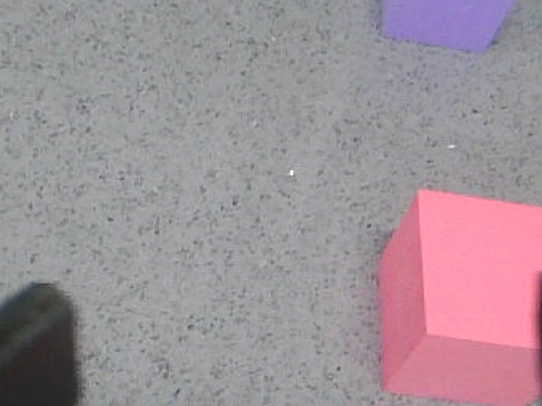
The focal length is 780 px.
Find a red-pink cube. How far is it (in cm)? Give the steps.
Location: (464, 261)
Edges: (457, 399), (487, 199)
Size in pixels = sqrt((487 - 457)**2 + (399 - 199)**2) = 202 px
Real size ~ 8.1 cm
Distance = focal length * real size / size in pixels = 780 * 8.1 / 202 = 31.3 cm
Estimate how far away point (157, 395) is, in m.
0.30
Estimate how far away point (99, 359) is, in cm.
30.3
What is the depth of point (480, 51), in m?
0.44
